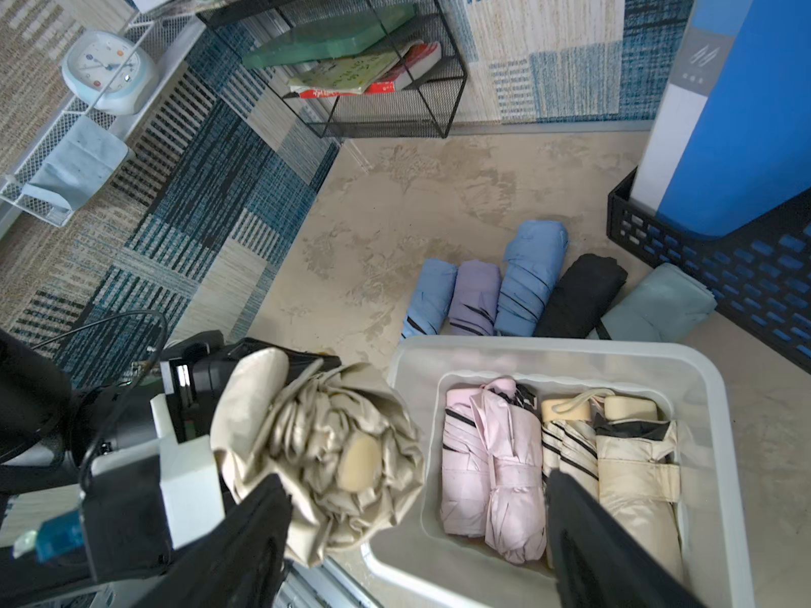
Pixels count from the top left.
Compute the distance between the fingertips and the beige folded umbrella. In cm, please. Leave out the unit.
6.6

